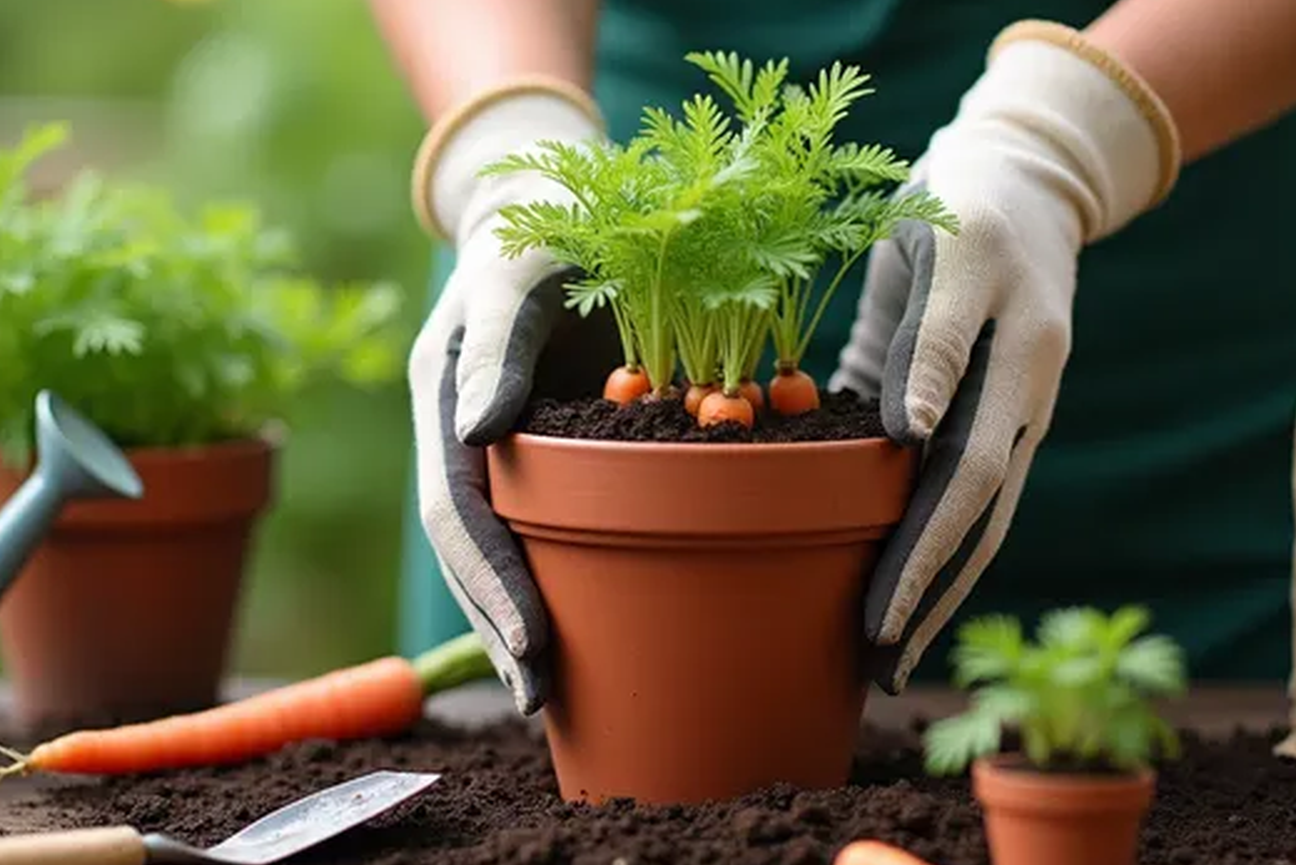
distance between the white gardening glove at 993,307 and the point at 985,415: 42 millimeters
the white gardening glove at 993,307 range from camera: 1020 millimeters
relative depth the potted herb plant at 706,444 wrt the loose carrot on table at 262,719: -159 millimeters
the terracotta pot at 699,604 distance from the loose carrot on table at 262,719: 222 millimeters
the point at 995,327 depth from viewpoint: 1022 millimeters
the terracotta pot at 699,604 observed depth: 973 millimeters
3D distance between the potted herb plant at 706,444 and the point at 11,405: 379 millimeters
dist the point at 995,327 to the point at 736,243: 102 millimeters
